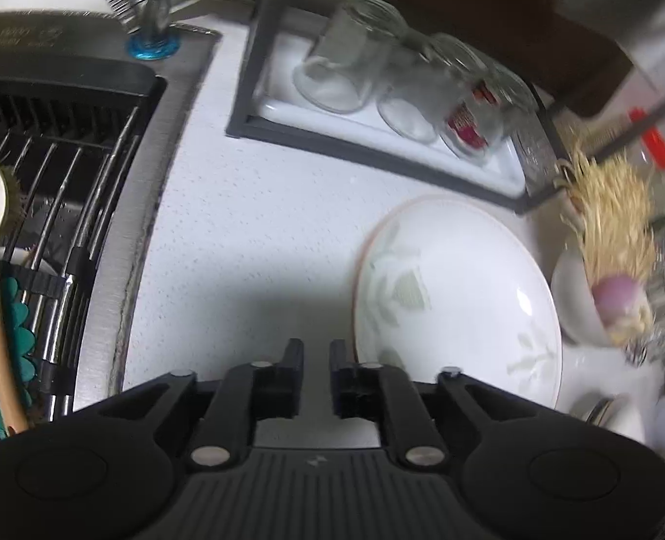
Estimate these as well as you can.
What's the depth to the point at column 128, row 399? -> It's roughly 7.7 cm from the lens.
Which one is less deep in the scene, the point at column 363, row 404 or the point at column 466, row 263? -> The point at column 363, row 404, it seems.
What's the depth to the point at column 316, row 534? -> I'd say 4.2 cm.
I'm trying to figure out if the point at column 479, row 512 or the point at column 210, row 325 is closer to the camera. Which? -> That's the point at column 479, row 512.
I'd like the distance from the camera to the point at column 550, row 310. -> Maybe 24.0 cm.
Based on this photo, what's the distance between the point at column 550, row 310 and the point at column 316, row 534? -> My estimate is 25.8 cm.
